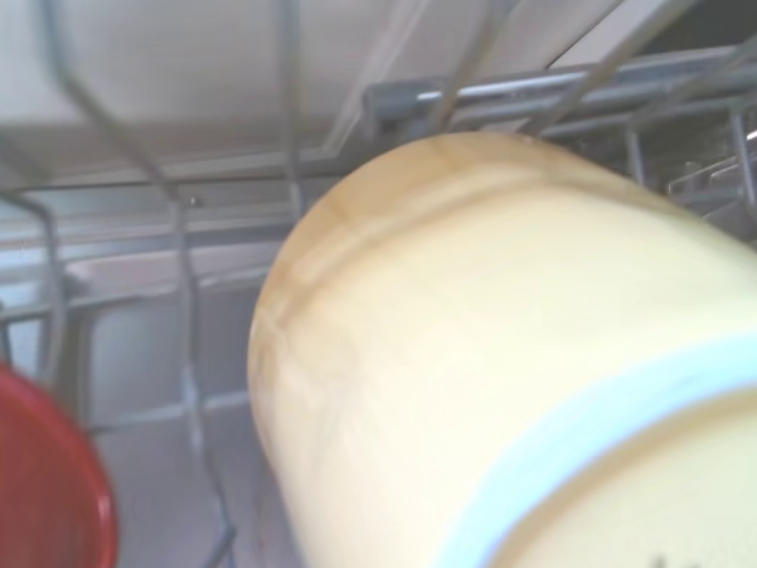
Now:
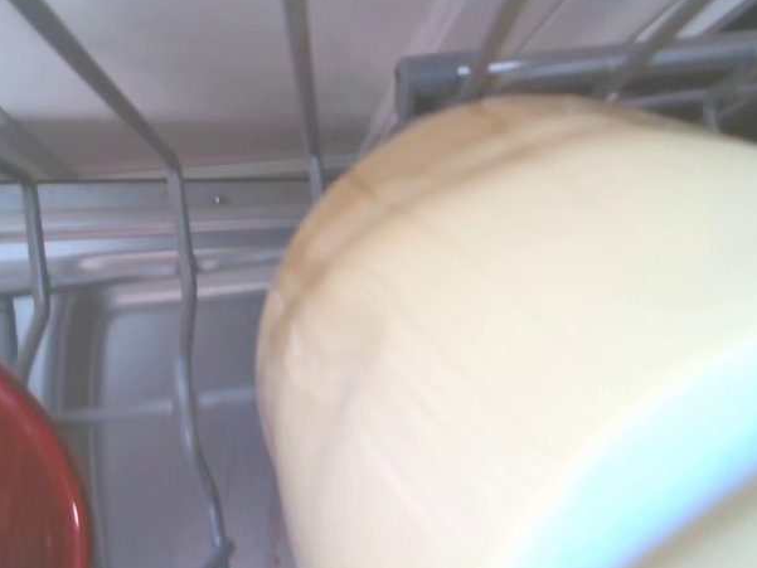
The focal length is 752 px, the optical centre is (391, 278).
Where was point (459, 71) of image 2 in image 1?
[420, 96]
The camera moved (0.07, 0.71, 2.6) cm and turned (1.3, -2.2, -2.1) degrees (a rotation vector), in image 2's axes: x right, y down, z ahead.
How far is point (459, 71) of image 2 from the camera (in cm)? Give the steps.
Same point in image 1: (420, 96)
Lens distortion: small
Without the rotation = (420, 96) rotated by (-1.3, 2.2, 2.1) degrees = (455, 115)
Disparity in y = 115 - 71 = 44 px
Pixels from centre = 115 - 278 = -163 px
Depth = (focal length * move down - pixels from centre * move ahead) / disparity = (752 * 0.71 - (-163) * 2.6) / 44 = (533.92 - (-423.8)) / 44 = 957.72 / 44 = 21.8 cm
